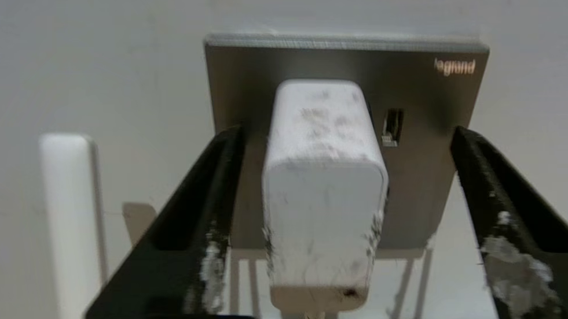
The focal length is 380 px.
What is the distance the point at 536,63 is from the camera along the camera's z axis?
115 mm

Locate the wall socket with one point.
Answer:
(437, 114)

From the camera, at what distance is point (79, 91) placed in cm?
13.4

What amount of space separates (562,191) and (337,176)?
0.114m

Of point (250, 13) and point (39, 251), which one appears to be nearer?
point (250, 13)

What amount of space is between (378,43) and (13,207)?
0.160 metres

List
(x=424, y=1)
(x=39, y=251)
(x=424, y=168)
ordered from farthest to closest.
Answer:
(x=39, y=251) → (x=424, y=168) → (x=424, y=1)

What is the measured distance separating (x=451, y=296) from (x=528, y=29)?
0.435 feet

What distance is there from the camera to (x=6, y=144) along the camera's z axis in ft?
0.487

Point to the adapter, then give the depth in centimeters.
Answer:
[321,190], 9.1 centimeters

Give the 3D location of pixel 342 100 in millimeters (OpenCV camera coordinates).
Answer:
(17, -17, 106)

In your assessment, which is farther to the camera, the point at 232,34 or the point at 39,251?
the point at 39,251

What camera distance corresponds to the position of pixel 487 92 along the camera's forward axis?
0.122 meters

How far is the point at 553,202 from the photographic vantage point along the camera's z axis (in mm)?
146

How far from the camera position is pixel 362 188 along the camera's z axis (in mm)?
90

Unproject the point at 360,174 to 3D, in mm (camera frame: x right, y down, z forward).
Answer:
(18, 4, 88)

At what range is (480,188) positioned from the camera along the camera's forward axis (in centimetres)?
9.6

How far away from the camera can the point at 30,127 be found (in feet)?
0.470
